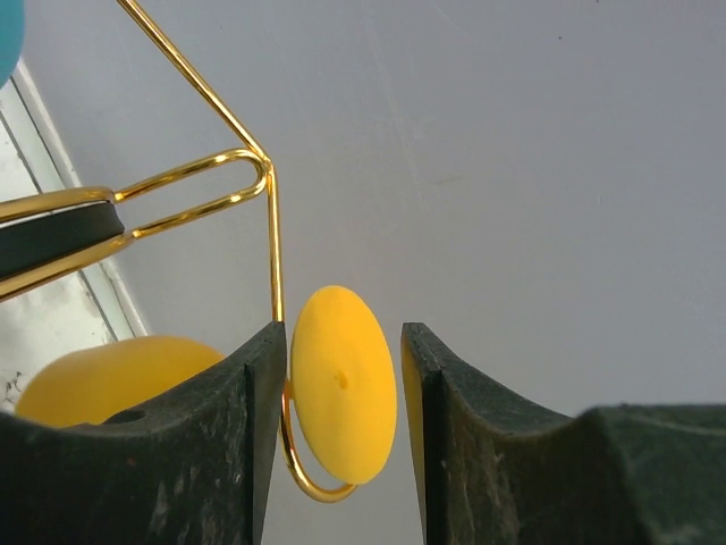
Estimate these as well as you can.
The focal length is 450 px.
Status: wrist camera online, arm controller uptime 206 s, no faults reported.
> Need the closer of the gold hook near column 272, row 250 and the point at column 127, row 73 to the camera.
The gold hook near column 272, row 250
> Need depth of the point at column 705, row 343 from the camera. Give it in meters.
0.274 m
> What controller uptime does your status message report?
206 s
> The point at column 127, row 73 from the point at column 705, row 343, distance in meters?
0.458 m
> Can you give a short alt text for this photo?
Gripper reaching toward a wire rack
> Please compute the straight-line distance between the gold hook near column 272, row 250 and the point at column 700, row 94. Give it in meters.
0.239 m
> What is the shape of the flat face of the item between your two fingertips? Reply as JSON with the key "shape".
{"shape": "oval"}
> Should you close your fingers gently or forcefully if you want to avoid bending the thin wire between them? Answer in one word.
Gently
